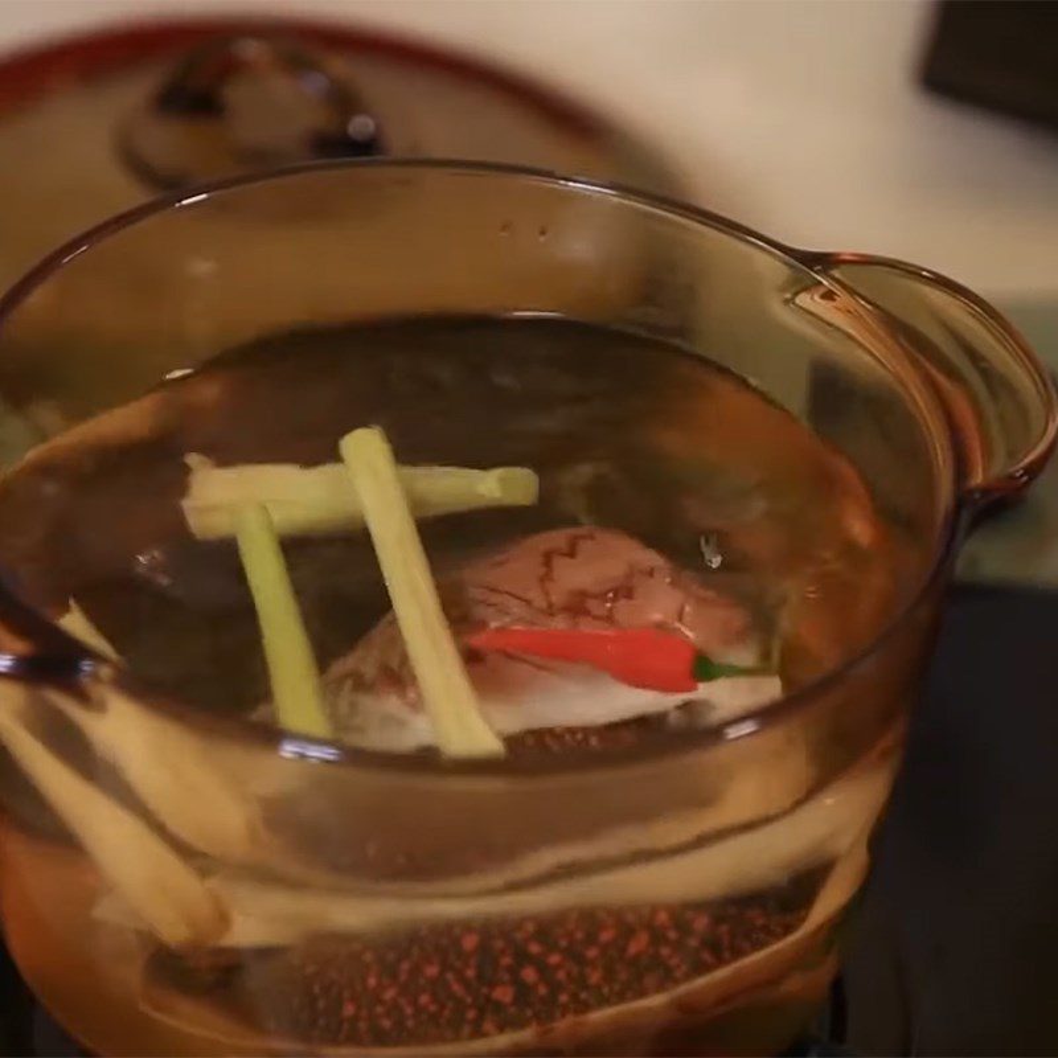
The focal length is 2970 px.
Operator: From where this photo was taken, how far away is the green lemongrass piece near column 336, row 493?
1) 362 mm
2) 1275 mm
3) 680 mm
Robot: 3
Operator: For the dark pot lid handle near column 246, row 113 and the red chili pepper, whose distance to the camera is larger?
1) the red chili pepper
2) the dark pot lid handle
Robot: 2
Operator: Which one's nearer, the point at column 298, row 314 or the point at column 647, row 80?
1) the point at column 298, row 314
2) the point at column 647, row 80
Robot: 1
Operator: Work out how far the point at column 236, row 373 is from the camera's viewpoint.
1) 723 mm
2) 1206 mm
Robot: 1
